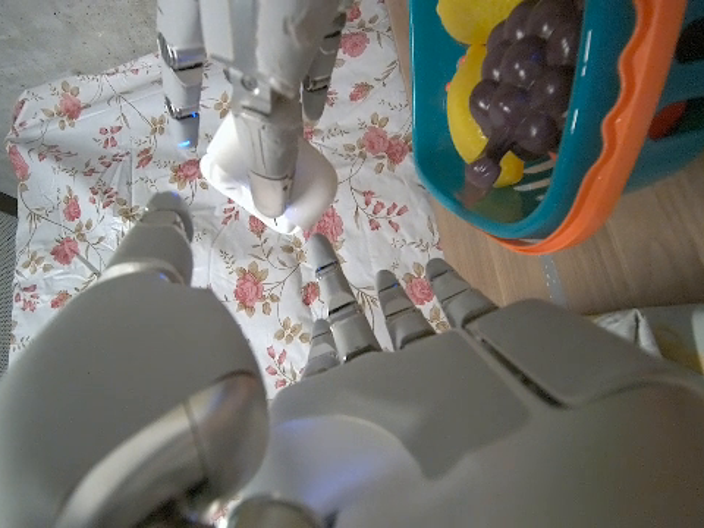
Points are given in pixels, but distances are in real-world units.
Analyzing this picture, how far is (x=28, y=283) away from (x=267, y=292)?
1.675 feet

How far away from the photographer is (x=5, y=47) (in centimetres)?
74.3

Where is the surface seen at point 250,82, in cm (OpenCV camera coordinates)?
(-2.9, -4.7, 9.0)

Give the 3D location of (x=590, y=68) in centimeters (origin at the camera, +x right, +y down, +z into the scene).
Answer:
(8.5, -6.5, 12.9)

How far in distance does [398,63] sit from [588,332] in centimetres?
73.6

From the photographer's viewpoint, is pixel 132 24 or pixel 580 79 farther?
pixel 132 24

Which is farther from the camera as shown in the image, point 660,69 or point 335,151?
point 335,151

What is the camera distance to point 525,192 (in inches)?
9.12

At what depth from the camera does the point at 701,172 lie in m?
0.186

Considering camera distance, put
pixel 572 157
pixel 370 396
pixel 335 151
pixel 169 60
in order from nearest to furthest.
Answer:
pixel 370 396
pixel 572 157
pixel 169 60
pixel 335 151

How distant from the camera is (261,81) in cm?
8.7

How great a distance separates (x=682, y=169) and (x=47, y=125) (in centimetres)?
106.9

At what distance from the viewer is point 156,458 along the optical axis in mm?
39

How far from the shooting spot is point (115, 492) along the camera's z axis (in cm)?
3.6

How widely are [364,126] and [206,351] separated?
2.264 ft

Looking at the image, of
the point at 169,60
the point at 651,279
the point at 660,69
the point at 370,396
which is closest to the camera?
the point at 370,396

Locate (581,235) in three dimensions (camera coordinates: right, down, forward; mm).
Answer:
(101, -12, 157)

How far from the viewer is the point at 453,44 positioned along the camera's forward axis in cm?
30.0

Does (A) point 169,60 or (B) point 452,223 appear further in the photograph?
(B) point 452,223

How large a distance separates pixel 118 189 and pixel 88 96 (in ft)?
0.875

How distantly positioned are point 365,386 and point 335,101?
2.336ft

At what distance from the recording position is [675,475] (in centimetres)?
4.9

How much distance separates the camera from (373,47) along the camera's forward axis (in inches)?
27.65
